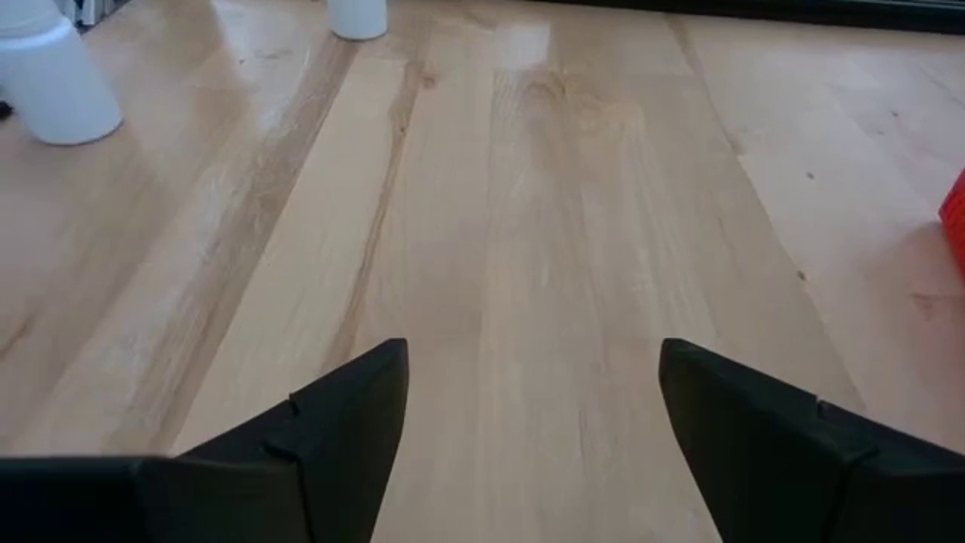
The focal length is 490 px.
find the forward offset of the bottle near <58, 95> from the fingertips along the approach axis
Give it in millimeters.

around 149 mm

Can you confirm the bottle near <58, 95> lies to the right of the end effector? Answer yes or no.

no

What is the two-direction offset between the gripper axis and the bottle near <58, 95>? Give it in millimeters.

215 mm to the left, then 55 mm up

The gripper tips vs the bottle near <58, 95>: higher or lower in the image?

lower

